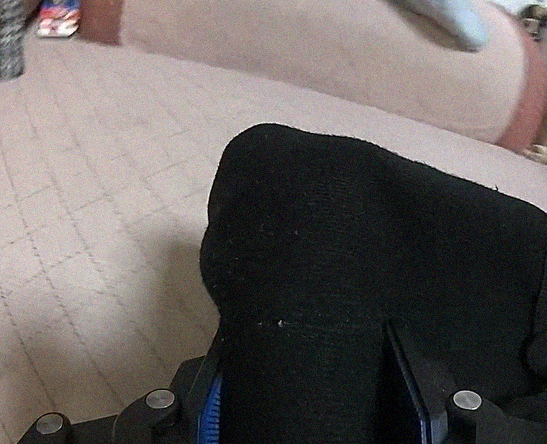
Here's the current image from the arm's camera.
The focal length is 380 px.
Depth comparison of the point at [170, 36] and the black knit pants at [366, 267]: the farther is the point at [170, 36].
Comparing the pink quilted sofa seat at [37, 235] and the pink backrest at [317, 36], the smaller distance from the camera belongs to the pink quilted sofa seat.
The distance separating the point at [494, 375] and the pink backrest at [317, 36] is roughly 48 cm.
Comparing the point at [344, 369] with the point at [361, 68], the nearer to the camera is the point at [344, 369].
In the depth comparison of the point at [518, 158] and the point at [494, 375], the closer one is the point at [494, 375].
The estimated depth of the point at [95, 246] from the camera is 24 cm.
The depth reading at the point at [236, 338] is 9 cm.
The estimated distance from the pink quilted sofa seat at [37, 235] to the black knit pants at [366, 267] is 22 cm.
